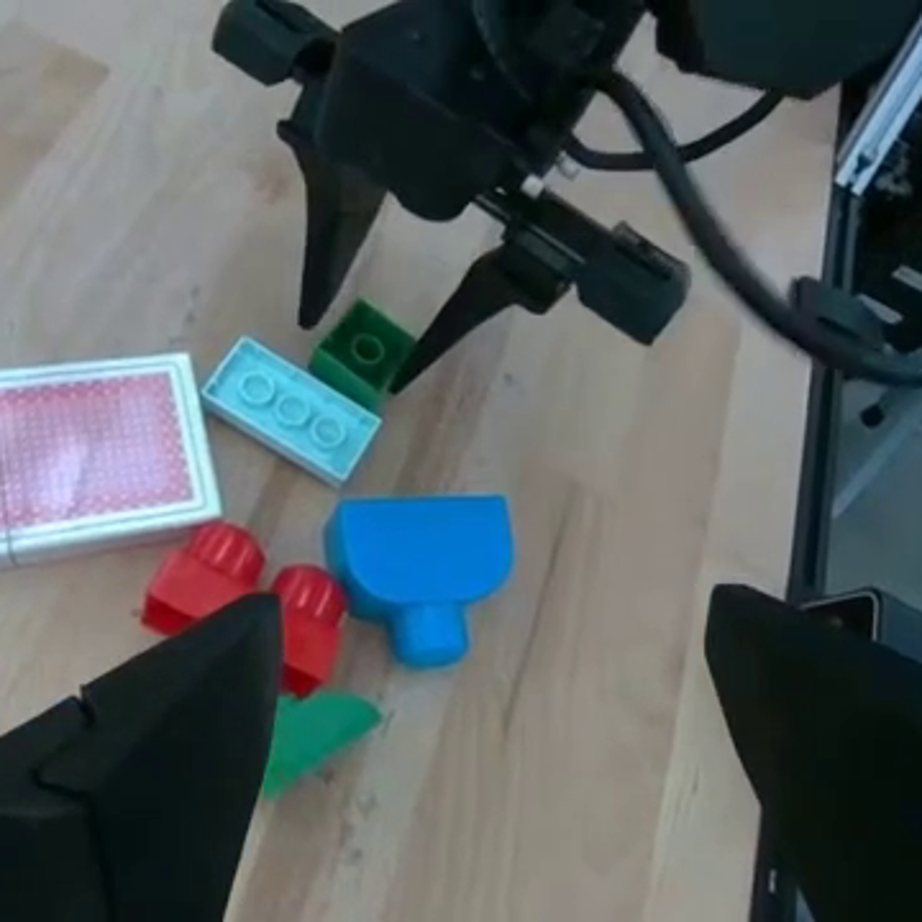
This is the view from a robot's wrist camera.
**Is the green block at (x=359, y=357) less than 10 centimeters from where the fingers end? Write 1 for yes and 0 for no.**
0

